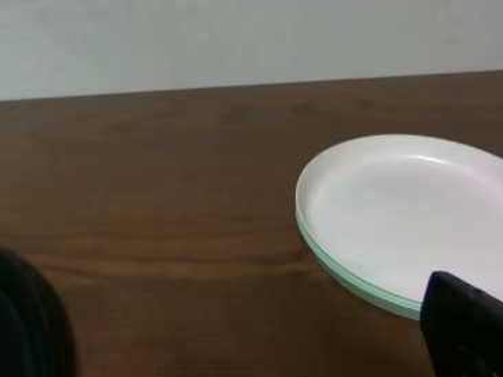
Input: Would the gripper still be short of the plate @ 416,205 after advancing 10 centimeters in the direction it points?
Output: yes
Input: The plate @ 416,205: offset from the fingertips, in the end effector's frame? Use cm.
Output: right: 17.9 centimeters, down: 12.1 centimeters, forward: 23.9 centimeters
